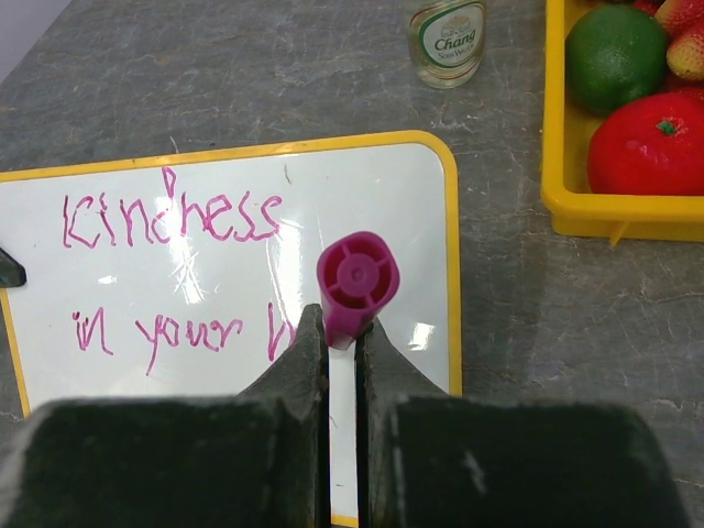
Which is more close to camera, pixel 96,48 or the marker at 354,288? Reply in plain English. Between pixel 96,48 and the marker at 354,288, the one that comes first in depth is the marker at 354,288.
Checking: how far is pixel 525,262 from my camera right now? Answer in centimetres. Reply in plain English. The distance between the lens and pixel 525,262 is 31 centimetres.
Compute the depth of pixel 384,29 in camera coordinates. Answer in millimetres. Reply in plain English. Pixel 384,29 has a depth from the camera of 444 millimetres.
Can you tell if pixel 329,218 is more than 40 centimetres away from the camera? No
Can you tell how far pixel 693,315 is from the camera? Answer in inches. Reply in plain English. From the lens, pixel 693,315 is about 10 inches away.
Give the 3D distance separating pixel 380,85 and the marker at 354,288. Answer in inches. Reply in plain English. A string stretched from pixel 380,85 to the marker at 354,288 would measure 15 inches.
